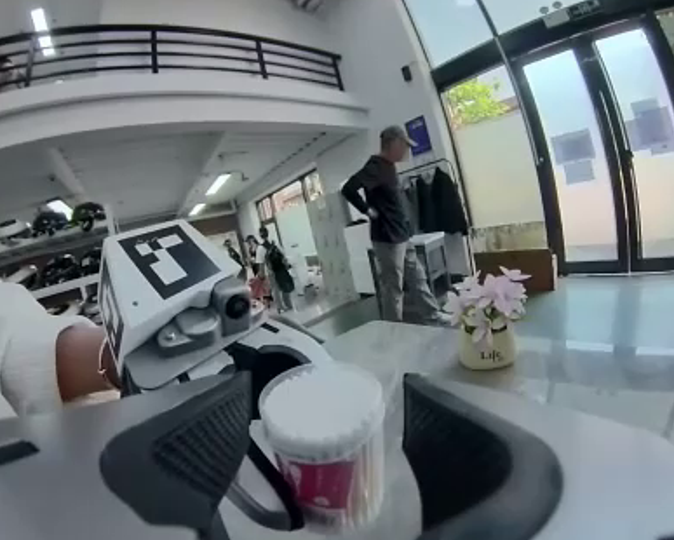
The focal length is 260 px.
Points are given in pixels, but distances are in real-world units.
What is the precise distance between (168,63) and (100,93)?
881 millimetres

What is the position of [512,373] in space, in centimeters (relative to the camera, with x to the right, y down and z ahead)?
(34.6, 20.8, 45.5)

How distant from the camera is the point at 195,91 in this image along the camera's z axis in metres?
1.944

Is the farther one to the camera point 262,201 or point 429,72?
point 262,201

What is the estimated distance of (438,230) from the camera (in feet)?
9.397

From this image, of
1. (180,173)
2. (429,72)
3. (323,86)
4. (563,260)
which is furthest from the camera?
(180,173)

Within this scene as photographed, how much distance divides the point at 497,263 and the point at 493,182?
3.163ft

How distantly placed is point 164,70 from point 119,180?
1863 mm

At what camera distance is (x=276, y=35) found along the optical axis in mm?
2703

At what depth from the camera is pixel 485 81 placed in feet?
7.708

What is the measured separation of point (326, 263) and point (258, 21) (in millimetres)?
3745

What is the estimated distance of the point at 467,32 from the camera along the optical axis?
220.8cm

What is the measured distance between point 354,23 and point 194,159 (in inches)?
121.10

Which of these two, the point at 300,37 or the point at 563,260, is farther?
the point at 300,37

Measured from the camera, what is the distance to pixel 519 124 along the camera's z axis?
2274 millimetres

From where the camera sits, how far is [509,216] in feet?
8.775

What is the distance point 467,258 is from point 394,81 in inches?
93.85

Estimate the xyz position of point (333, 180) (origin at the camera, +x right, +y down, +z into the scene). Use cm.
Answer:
(-5.1, -147.4, 416.6)

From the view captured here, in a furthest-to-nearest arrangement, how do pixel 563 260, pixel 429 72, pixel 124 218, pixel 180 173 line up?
pixel 124 218 > pixel 180 173 > pixel 429 72 > pixel 563 260

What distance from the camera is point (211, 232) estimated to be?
490.3cm

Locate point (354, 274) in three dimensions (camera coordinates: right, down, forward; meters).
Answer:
(0.252, 0.066, 3.795)

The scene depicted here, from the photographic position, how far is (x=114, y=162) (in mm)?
2469

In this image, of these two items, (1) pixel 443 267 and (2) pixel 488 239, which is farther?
(2) pixel 488 239
